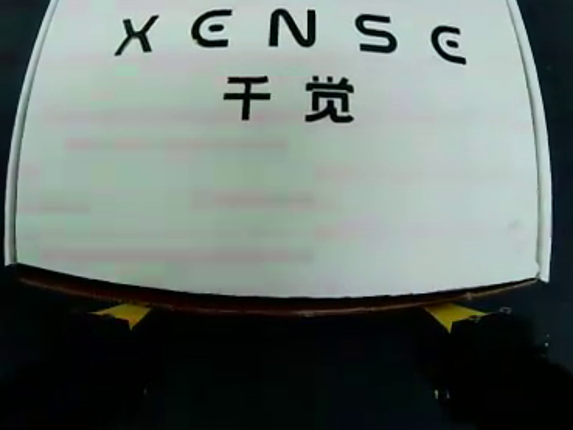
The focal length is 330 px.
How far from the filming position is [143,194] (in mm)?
81

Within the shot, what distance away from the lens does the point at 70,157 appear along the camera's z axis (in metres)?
0.080

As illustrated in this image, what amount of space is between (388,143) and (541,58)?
0.473 feet

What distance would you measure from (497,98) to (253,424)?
162mm

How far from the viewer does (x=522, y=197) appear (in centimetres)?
8.4

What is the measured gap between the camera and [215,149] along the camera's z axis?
3.25 inches

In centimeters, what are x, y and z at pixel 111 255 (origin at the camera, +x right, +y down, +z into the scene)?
(-4.8, 1.2, 8.1)

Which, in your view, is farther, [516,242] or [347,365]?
[347,365]

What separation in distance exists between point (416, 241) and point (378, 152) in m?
0.026

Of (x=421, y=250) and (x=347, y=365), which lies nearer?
(x=421, y=250)

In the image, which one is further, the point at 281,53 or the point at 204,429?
the point at 204,429

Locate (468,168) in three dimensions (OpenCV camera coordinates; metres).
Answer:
(0.053, -0.012, 0.084)

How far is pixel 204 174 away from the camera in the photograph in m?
0.082

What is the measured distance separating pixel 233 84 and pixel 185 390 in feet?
0.419

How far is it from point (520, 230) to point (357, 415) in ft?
0.344

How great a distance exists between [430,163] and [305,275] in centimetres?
4.6

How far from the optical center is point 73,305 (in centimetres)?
12.1

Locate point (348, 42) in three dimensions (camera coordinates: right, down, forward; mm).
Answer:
(18, -49, 83)

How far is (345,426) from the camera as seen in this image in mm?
127

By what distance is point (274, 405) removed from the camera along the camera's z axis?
12.8 cm

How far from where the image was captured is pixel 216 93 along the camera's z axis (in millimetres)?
83
